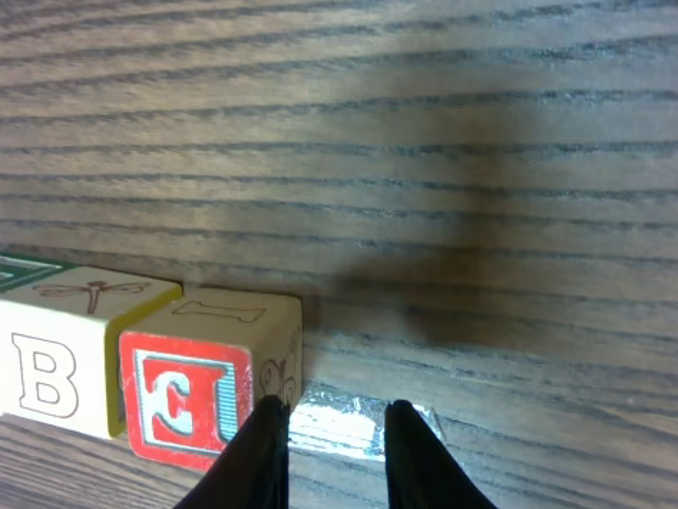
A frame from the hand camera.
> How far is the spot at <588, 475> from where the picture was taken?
Roughly 110 mm
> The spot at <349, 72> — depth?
Roughly 101 mm
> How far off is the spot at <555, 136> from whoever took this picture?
Roughly 94 mm
